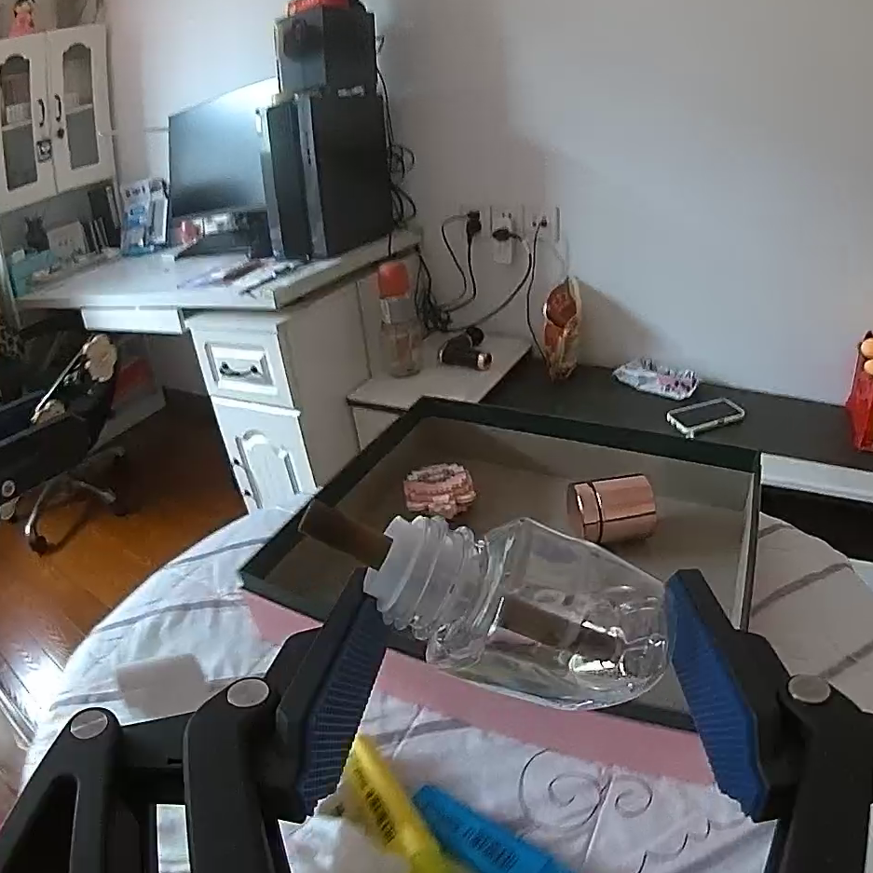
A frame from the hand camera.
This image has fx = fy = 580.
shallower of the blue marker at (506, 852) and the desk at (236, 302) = blue marker
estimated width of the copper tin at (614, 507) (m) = 0.06
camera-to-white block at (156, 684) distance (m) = 0.24
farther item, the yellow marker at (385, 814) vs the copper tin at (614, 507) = copper tin
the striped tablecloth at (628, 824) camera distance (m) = 0.22
